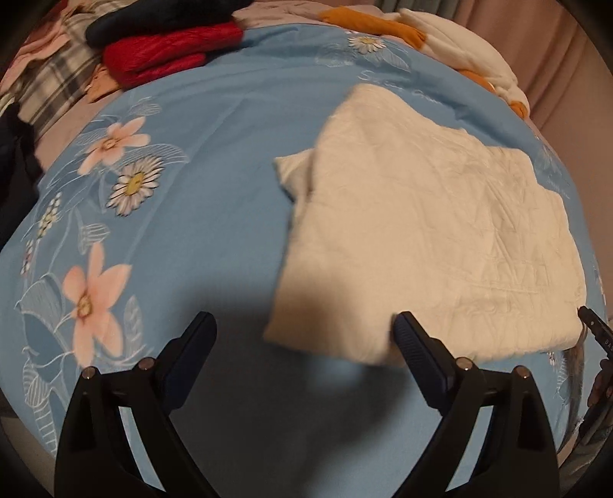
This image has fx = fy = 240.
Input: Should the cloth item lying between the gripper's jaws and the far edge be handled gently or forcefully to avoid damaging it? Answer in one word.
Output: Gently
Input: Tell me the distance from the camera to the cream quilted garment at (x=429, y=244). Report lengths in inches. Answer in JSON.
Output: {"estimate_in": 5.4}
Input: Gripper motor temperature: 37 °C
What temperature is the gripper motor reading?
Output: 37 °C
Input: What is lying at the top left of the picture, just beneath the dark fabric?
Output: A folded red cloth item
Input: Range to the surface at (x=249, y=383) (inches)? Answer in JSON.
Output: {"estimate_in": 4.5}
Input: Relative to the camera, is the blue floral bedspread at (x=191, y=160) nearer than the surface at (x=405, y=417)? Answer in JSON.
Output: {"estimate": false}
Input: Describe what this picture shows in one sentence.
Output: A black two-jawed gripper is held over a cream cloth item lying on a blue floral fabric, with other clothes or cloth items around the edges.
